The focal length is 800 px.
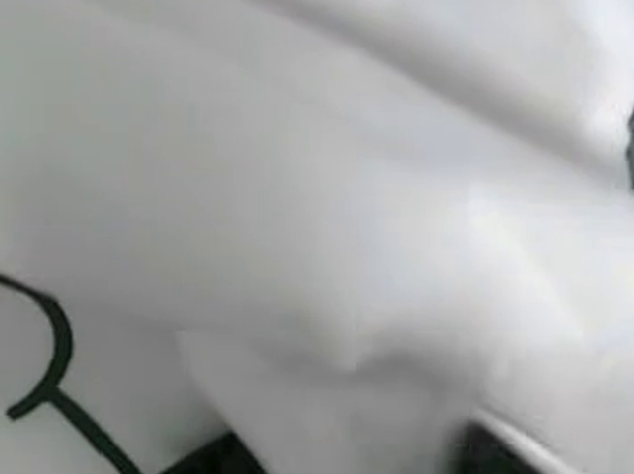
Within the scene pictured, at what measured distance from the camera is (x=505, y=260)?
12.6cm

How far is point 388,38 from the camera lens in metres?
0.130

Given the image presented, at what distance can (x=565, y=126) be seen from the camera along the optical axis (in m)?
0.126

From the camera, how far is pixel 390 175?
0.127 m

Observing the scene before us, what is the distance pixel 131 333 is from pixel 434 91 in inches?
2.48

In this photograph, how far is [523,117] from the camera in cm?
12.7

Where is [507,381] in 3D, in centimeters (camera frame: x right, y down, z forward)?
(3.0, 2.3, 12.6)

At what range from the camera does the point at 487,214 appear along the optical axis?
4.94 inches

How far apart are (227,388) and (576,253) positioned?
0.060m

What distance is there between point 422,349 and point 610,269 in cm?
3.2

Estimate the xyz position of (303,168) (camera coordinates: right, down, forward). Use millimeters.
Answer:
(-2, -11, 128)

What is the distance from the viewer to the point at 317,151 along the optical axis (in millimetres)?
128

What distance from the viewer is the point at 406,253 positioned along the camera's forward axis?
12.6cm

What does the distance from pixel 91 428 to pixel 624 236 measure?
0.091 meters

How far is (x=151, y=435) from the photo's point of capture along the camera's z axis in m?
0.132

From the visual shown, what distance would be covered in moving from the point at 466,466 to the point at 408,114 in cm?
5.5

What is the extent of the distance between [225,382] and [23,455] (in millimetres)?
35

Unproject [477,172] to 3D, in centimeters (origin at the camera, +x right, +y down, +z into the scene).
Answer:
(2.5, -1.0, 12.6)
